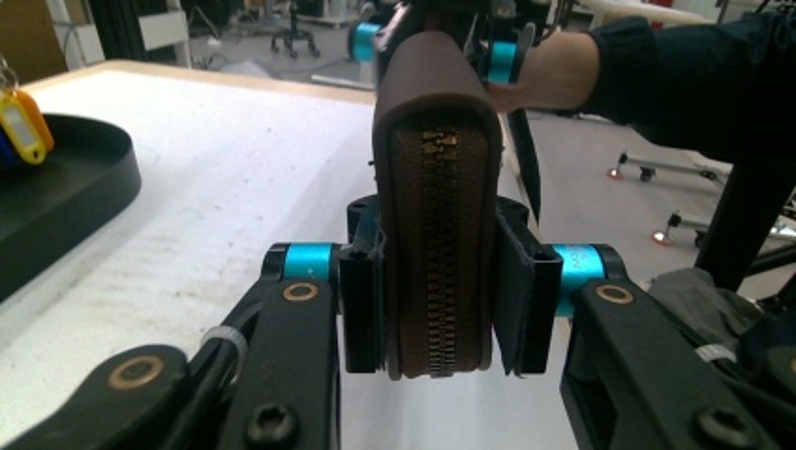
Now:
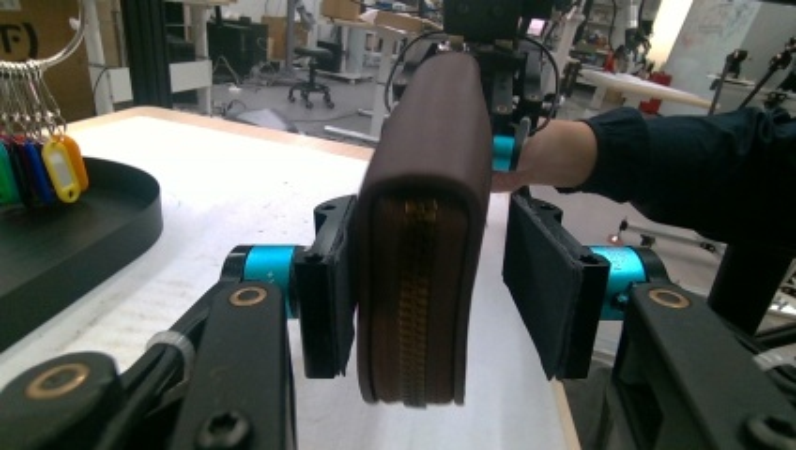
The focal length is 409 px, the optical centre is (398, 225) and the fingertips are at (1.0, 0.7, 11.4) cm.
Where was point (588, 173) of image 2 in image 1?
[589, 91]
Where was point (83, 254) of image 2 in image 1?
[56, 215]
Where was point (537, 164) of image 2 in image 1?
[535, 81]
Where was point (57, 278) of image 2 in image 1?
[27, 240]
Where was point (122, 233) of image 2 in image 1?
[97, 191]
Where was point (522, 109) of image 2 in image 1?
[527, 14]
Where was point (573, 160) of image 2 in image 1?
[573, 76]
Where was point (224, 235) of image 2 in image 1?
[207, 187]
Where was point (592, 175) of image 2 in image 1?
[593, 94]
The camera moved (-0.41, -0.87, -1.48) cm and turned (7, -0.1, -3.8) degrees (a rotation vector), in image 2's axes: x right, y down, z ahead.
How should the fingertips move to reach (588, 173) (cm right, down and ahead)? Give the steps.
Match in image 1: (589, 91)
Lens distortion: small, but the point shifts too little to triangulate reliably
Depth ≈ 32.9 cm
Right of the camera = (x - centre x) · depth / focal length = (588 - 398) · 32.9 / 409 = 15.3 cm
Down from the camera = (y - centre y) · depth / focal length = (173 - 225) · 32.9 / 409 = -4.2 cm
Offset = (right, down, depth) - fingertips = (15.3, -4.2, 32.9) - (1.0, 0.7, 11.4) = (14.3, -4.9, 21.5) cm
Is that point where the fingertips would close? no
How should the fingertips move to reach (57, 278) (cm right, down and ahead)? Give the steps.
Match in image 1: (27, 240)
Lens distortion: small
Without the rotation = (27, 240) rotated by (-7, 0.1, 3.8) degrees = (23, 265)
Disparity in x = 23 - 57 = -34 px
Pixels from centre = 23 - 398 = -375 px
Depth = (focal length · move right - pixels from centre · move ahead) / disparity = (409 · (-0.41) - (-375) · (-1.48)) / (-34) = (-167.69 - 555) / (-34) = -722.69 / (-34) = 21.3 cm
Right of the camera ≈ -18.0 cm
Down from the camera ≈ 2.8 cm
Offset = (right, down, depth) - fingertips = (-18.0, 2.8, 21.3) - (1.0, 0.7, 11.4) = (-19.0, 2.1, 9.9) cm
Is that point where the fingertips would close? no
